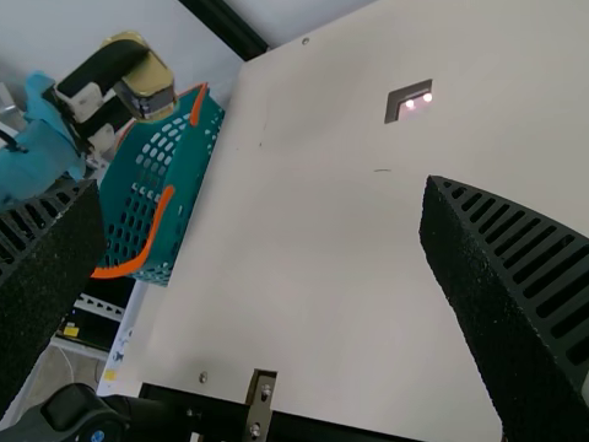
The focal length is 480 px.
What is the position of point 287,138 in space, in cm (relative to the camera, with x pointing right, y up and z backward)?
(-1.0, 12.6, -72.7)

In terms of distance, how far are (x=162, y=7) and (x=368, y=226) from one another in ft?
2.115

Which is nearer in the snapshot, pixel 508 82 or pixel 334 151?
pixel 508 82

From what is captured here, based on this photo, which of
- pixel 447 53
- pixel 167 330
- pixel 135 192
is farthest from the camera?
pixel 135 192

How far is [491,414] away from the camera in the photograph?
1.265ft

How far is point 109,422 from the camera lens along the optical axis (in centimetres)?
50.8

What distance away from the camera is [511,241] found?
9.4cm

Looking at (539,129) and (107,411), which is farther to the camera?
(107,411)

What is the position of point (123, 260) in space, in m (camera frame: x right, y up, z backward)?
(-0.341, -0.079, -0.961)

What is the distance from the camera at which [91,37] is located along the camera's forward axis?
1.032 metres

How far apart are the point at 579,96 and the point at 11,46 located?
3.963ft

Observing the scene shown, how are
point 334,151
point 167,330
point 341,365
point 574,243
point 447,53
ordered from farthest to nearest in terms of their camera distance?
1. point 167,330
2. point 334,151
3. point 447,53
4. point 341,365
5. point 574,243

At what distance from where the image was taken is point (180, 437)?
601 mm

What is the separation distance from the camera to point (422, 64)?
1.986ft

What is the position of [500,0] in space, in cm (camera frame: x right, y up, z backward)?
(24.7, 26.5, -56.5)

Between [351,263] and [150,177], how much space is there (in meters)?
0.634

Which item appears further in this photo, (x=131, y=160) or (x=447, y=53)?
(x=131, y=160)

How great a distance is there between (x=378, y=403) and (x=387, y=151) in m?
0.286

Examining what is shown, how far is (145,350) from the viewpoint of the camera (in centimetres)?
73.1

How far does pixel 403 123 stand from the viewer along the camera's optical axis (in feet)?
1.918

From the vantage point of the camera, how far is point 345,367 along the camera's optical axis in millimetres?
492

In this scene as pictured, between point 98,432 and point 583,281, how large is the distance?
1.746 ft

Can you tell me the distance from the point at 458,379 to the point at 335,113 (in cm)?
39.8
